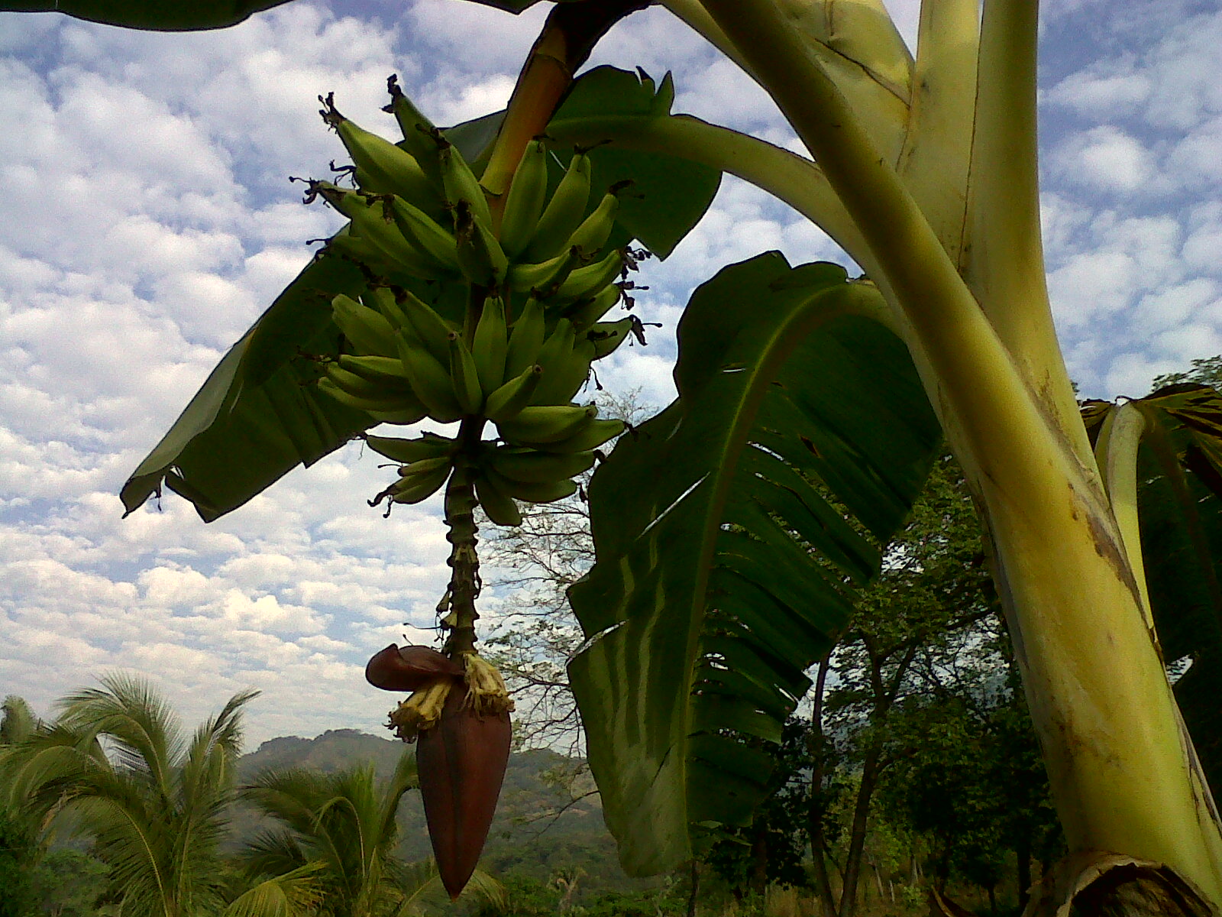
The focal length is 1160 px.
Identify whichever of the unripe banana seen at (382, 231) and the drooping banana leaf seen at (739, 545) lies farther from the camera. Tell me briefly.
The drooping banana leaf is further away.
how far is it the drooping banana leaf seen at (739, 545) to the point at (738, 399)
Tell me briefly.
It comes to 0.7 ft.
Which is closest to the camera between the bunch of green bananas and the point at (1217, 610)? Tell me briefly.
The bunch of green bananas, I think.
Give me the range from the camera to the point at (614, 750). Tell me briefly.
Its depth is about 5.1 ft.
